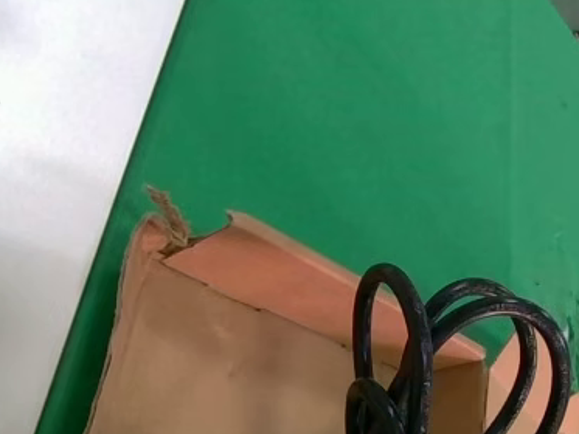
**Question:** i need the depth for the spot at pixel [266, 304]
(Unit: centimeters) Answer in JSON.
**Answer:** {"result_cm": 28.1}

**Question:** how far between the spot at pixel [266, 304] and the spot at pixel [143, 196]
(Unit: centimeters) Answer in JSON.
**Answer:** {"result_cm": 7.2}

**Question:** Quick check: how far is the spot at pixel [14, 200] from the spot at pixel [471, 244], in centimeters? Answer in JSON.
**Answer:** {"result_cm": 30.9}

**Question:** Camera-to-spot at pixel [174, 290] range, in centimeters? Answer in JSON.
**Answer:** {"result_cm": 25.9}

**Question:** what depth is the spot at pixel [176, 324] at
(Unit: centimeters) Answer in JSON.
**Answer:** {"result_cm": 25.5}

**Question:** Could you estimate how far the spot at pixel [14, 200] is from the camera, in centimeters? Answer in JSON.
**Answer:** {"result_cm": 23.5}

**Question:** Which is more close to camera, the spot at pixel [143, 196] or the spot at pixel [471, 244]? Answer in JSON.
**Answer:** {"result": "spot at pixel [143, 196]"}

**Question:** Between the spot at pixel [176, 324] and the spot at pixel [174, 290], what's the distance, in centimeters? Answer in JSON.
**Answer:** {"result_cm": 1.4}

